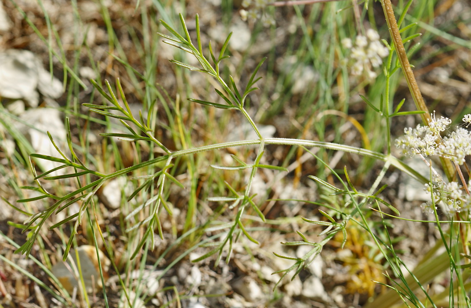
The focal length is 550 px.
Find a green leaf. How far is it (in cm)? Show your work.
Pixel: (211, 104)
Edge pixels: (188, 99), (234, 108)
Apparent size = sqrt((234 - 188)^2 + (108 - 99)^2) = 47 px
Real size: about 1.4 cm
Depth = focal length * real size / apparent size = 550 * 1.4 / 47 = 16.4 cm
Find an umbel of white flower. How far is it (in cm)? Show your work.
Pixel: (365, 53)
Edge pixels: (368, 29), (368, 77)
Apparent size = 77 - 29 = 48 px
Real size: about 1.7 cm
Depth = focal length * real size / apparent size = 550 * 1.7 / 48 = 19.5 cm
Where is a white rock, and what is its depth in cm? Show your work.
Pixel: (40, 136)
Edge pixels: (34, 109), (58, 174)
Apparent size = sqrt((58 - 34)^2 + (174 - 109)^2) = 69 px
Real size: about 2.8 cm
Depth = focal length * real size / apparent size = 550 * 2.8 / 69 = 22.3 cm
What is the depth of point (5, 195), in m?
0.210
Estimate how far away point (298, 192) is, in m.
0.243
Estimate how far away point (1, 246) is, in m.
0.200
